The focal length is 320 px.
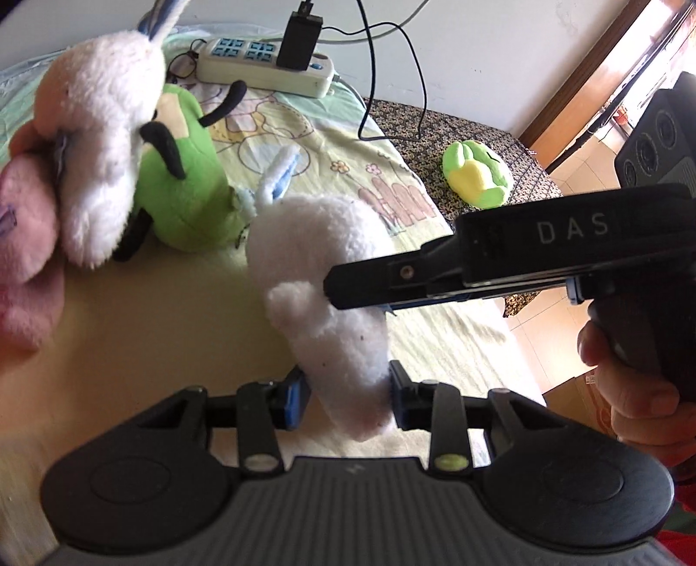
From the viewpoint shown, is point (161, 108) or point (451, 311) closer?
point (161, 108)

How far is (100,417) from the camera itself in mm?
116

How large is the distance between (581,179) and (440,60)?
1956 mm

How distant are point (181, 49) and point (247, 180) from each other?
0.991ft

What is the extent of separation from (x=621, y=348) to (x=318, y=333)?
0.401ft

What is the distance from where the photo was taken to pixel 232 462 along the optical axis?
136 millimetres

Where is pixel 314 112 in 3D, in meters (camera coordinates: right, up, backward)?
(-0.049, 0.196, -0.317)

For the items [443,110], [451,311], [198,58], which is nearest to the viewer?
[451,311]

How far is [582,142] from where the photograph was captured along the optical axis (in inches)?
42.66

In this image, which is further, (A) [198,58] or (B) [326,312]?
(A) [198,58]

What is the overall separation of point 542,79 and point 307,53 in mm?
924

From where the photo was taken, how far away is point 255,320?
18.0 cm

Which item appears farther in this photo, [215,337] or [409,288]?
[215,337]

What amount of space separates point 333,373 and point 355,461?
0.060 m

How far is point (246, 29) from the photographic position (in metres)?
0.387

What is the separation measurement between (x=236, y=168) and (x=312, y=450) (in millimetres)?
213

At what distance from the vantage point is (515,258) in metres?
0.069

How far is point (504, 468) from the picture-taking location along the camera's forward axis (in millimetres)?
55

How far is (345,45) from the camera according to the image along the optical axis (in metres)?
0.513

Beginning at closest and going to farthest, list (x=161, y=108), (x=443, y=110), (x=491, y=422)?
(x=491, y=422) → (x=161, y=108) → (x=443, y=110)

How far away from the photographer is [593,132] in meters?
1.031

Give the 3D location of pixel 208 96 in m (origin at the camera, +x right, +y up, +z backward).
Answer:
(-0.159, 0.204, -0.271)

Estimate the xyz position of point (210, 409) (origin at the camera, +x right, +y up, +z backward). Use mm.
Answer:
(-47, -37, -90)
